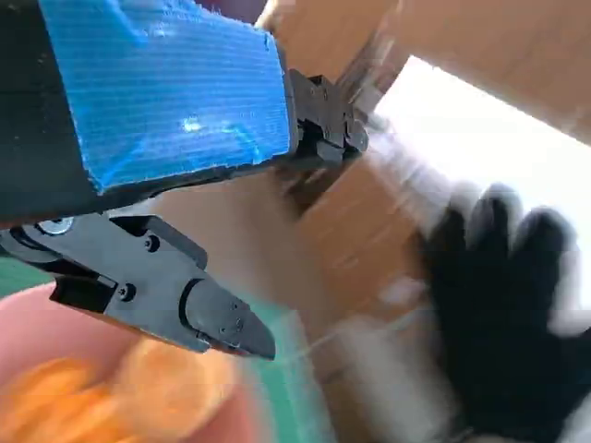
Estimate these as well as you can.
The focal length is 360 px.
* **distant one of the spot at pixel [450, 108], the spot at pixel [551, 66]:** spot at pixel [450, 108]
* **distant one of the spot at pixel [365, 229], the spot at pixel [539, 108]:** spot at pixel [365, 229]
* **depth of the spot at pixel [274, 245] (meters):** 2.25
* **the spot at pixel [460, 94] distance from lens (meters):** 2.35
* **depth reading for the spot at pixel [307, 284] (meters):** 2.14
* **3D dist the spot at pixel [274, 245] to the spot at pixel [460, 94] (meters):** 1.56
